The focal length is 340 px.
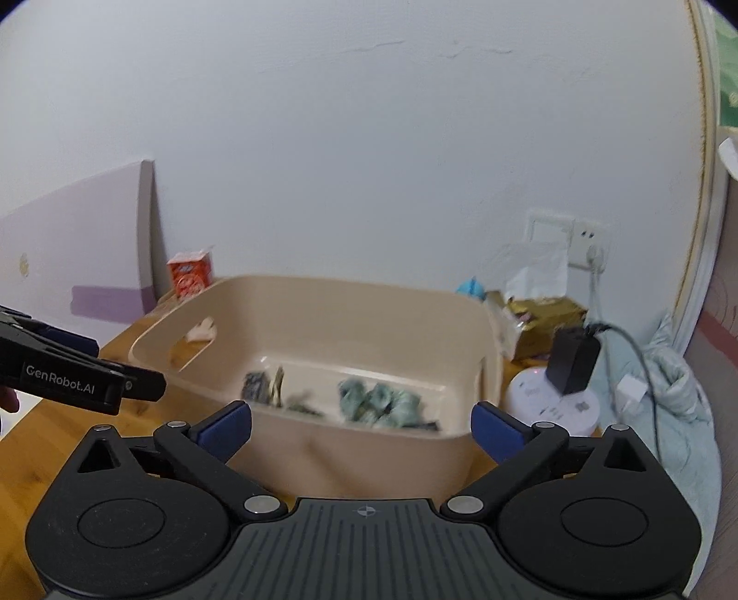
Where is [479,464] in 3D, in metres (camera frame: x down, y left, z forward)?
(0.127, -0.102, 0.284)

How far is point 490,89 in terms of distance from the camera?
1.441 ft

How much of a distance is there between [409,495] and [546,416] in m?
0.174

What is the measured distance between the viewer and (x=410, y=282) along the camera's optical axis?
62.5cm

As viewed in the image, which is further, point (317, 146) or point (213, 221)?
point (213, 221)

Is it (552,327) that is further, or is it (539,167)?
(539,167)

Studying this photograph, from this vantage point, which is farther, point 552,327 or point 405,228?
point 405,228

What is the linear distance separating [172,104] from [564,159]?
77.3 centimetres

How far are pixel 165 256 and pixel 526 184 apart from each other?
0.781 m

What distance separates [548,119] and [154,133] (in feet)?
2.578

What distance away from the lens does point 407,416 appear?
31.5cm

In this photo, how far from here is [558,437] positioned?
80 mm

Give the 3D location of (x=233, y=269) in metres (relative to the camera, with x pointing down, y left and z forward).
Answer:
(-0.118, 0.288, 0.690)

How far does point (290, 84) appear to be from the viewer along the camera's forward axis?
0.491 metres

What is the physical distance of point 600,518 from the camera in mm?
45

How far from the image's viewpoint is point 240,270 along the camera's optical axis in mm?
689

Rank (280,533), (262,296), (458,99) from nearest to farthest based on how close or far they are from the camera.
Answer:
(280,533)
(262,296)
(458,99)

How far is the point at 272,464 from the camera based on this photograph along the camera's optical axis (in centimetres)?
22.2

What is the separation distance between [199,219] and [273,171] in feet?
0.680

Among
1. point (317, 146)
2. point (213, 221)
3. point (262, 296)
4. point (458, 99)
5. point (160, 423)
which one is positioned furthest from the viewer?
point (213, 221)

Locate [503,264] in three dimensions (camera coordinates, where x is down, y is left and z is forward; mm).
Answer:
(-82, -185, 440)

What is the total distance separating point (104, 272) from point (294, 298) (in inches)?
24.77

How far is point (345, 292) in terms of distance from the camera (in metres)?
0.367
